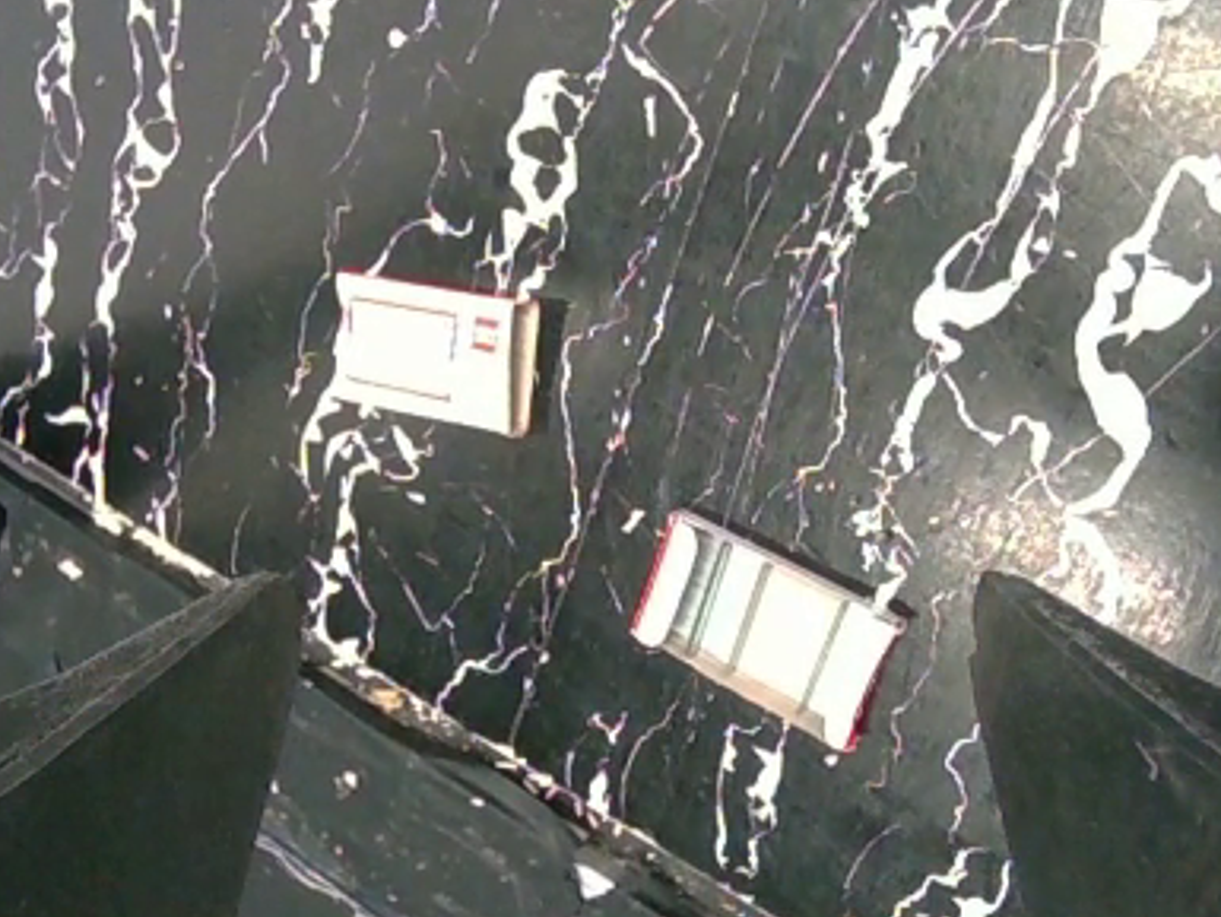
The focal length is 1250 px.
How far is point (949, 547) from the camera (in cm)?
32.1
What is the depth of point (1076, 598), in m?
0.31
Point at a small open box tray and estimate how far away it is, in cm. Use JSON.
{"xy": [769, 626], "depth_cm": 34.3}
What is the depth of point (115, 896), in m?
0.10
